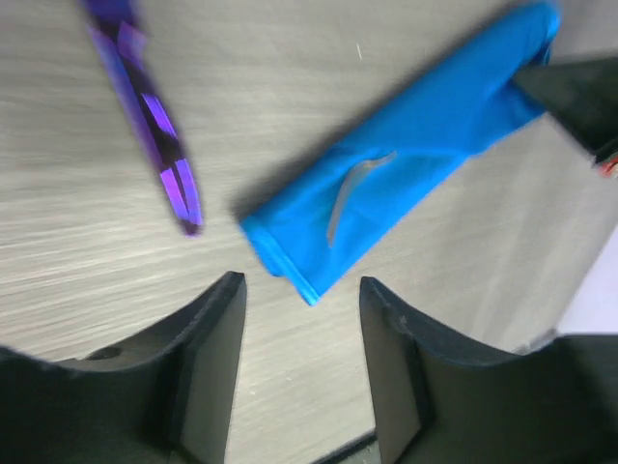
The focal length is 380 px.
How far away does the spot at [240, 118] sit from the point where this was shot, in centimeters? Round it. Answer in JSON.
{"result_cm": 20}
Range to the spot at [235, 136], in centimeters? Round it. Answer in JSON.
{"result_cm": 20}
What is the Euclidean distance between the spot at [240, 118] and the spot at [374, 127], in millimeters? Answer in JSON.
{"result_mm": 83}
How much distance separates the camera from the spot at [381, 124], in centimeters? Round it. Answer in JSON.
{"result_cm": 23}
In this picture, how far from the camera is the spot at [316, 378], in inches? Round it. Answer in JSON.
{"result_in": 14}
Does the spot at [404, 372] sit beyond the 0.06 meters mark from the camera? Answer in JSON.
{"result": true}
